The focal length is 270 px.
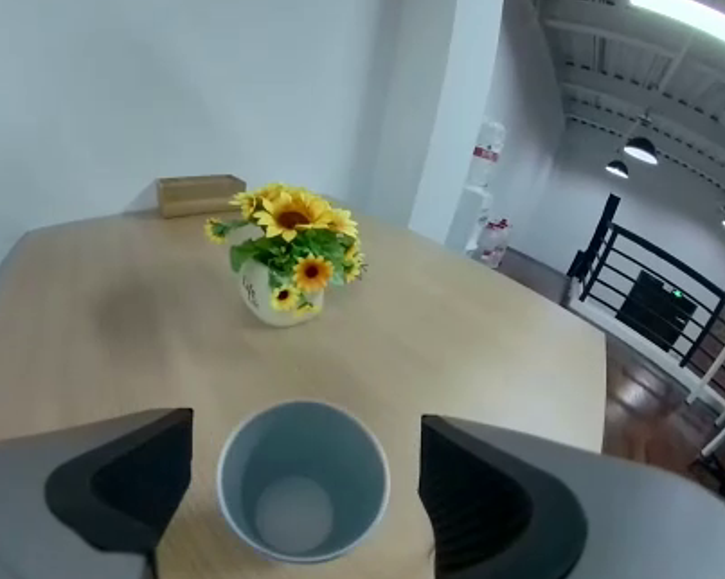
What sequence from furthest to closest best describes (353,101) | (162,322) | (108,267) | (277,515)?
1. (353,101)
2. (108,267)
3. (162,322)
4. (277,515)

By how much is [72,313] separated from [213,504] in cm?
31.7

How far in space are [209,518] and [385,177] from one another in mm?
1279

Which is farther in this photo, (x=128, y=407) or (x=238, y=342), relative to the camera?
(x=238, y=342)

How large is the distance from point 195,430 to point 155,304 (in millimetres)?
208

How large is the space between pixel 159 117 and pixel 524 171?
3983mm

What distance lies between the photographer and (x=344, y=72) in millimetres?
850

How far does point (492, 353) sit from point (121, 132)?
91.4 centimetres

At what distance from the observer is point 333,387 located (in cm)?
28.3

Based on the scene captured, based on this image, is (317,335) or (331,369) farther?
(317,335)

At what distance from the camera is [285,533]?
0.469 feet

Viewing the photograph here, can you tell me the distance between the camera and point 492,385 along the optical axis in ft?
1.132

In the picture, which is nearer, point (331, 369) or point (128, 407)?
point (128, 407)

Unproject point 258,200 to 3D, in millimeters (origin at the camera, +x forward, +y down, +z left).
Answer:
(273, -99, 112)

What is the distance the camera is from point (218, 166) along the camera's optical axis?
693mm

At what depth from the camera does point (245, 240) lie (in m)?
0.295

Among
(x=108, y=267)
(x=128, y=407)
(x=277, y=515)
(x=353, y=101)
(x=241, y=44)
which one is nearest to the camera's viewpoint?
(x=277, y=515)

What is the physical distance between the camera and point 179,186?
552 mm

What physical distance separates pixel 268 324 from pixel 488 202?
1.927 metres

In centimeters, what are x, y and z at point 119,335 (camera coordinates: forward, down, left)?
(24.1, 5.8, 28.6)

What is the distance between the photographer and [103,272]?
32.2cm

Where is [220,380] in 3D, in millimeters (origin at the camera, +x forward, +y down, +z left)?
(245, 96, 142)

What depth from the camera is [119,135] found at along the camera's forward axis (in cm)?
44.2
